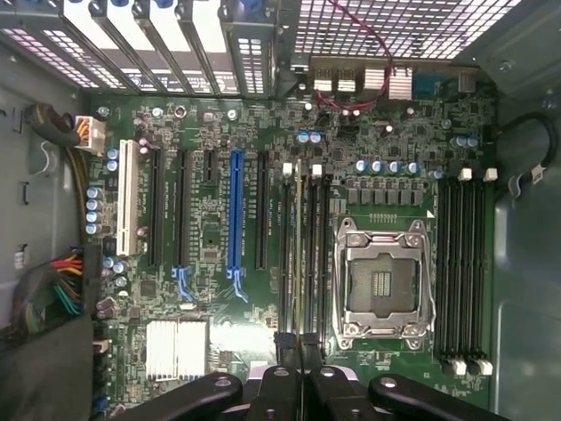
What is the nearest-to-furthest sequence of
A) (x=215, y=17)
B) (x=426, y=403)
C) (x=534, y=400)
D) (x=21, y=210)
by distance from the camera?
(x=426, y=403) < (x=215, y=17) < (x=21, y=210) < (x=534, y=400)

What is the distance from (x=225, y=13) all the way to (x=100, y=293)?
8.70 inches

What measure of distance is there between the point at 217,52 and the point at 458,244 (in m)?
0.227

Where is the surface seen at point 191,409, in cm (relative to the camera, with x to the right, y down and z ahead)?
(-2.2, 5.0, 8.6)

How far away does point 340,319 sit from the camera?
0.902 feet

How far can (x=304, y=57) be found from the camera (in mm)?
249

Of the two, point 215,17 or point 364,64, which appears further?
point 364,64

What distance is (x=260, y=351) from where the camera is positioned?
275 millimetres

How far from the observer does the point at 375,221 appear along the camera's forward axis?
0.280 m

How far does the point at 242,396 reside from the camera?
0.099 m

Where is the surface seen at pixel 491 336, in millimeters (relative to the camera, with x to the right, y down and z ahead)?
(171, 102, 280)

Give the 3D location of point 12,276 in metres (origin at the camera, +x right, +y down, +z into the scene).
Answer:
(-0.159, 0.039, 0.206)

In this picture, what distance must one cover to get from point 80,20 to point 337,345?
0.883 ft

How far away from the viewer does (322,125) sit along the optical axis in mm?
279

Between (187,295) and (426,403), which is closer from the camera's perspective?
(426,403)

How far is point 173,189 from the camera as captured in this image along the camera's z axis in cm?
27.5

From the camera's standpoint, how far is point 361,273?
0.276m

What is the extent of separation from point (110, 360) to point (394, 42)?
30.9cm

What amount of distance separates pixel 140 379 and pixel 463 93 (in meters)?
0.333

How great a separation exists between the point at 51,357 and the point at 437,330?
0.269m

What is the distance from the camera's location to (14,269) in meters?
0.207

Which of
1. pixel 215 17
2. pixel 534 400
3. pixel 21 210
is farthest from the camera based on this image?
pixel 534 400
